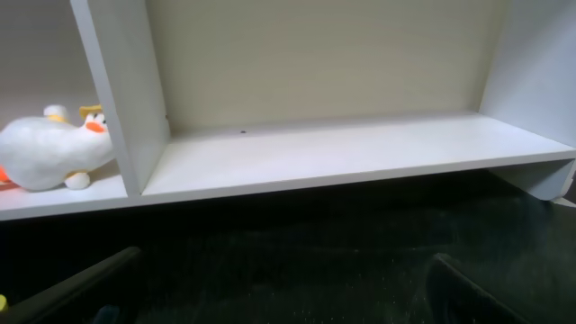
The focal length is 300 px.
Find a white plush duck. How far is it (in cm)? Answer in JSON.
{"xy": [49, 154], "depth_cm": 28.4}
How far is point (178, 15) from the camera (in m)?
0.39
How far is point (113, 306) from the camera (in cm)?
8.0
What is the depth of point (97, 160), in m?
0.30
